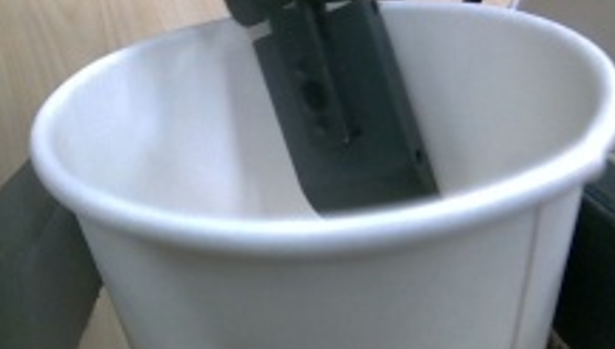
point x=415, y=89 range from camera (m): 0.11
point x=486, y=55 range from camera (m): 0.09
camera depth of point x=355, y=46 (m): 0.10
